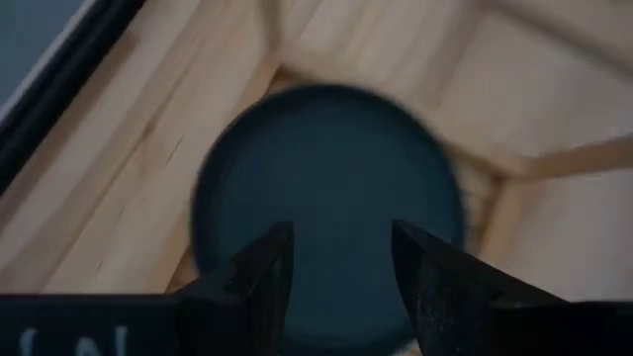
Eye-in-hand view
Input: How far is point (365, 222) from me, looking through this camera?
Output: Around 24.8 centimeters
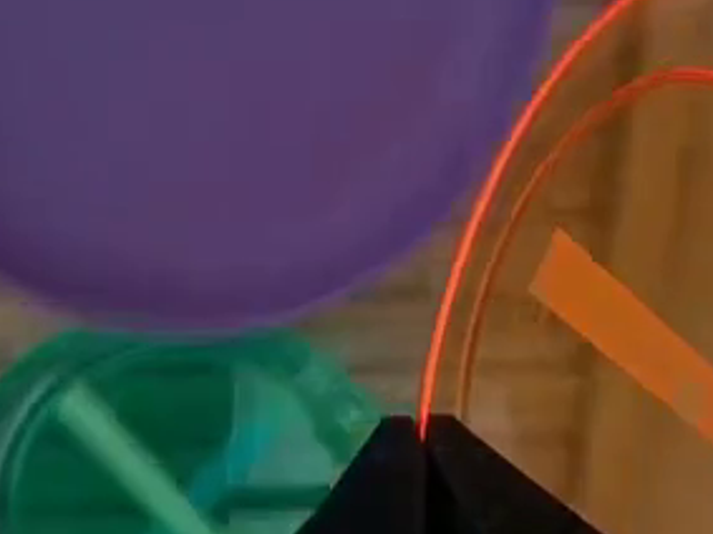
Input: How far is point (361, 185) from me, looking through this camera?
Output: Around 23.2 centimeters
